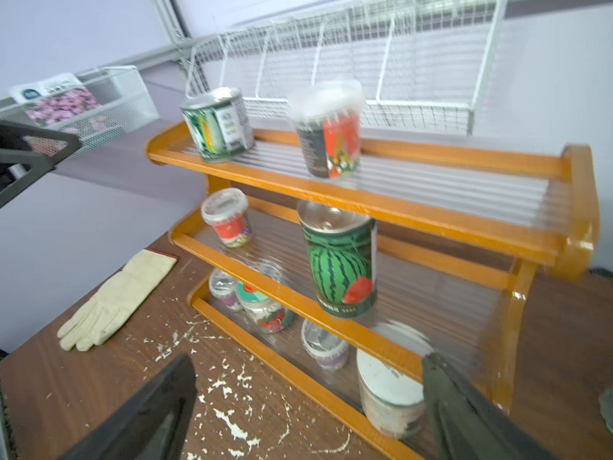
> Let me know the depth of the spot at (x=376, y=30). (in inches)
16.8 in
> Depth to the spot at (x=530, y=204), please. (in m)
0.173 m
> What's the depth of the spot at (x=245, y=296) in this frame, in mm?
410 mm
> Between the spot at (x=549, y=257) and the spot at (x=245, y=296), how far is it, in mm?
363 mm
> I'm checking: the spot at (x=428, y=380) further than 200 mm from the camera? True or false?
false
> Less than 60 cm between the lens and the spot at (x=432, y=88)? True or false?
true
